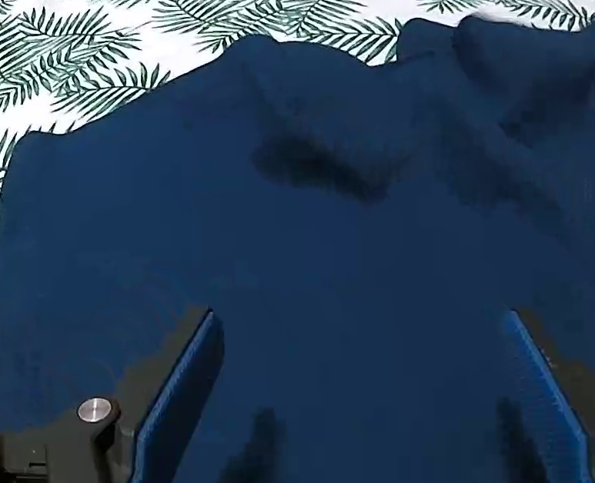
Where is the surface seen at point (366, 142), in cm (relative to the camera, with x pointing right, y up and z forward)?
(3.7, 5.4, 25.5)

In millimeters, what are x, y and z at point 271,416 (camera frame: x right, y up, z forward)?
(-11, -63, 164)

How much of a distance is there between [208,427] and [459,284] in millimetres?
115

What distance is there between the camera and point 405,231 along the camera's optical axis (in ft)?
0.697

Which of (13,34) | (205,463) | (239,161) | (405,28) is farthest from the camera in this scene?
(13,34)

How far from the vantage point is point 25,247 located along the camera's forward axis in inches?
8.54

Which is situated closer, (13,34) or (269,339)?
(269,339)

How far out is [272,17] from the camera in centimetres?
38.3

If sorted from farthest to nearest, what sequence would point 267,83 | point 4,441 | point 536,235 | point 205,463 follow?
point 267,83, point 536,235, point 205,463, point 4,441

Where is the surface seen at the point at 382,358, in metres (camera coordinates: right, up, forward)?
(0.031, -0.044, 0.174)

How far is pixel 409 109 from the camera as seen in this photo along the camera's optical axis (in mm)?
274

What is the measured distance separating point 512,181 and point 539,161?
2.7 cm

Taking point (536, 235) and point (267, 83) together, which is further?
point (267, 83)

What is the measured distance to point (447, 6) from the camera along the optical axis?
0.378 metres

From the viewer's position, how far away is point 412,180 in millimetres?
234

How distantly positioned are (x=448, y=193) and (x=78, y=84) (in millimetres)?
295

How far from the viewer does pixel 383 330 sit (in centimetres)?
18.2

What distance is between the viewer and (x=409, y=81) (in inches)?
11.64

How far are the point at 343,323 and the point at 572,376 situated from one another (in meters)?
0.114

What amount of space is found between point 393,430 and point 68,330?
0.461ft

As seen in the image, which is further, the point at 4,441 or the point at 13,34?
the point at 13,34

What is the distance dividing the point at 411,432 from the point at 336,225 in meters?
0.100

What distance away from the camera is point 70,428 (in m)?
0.072
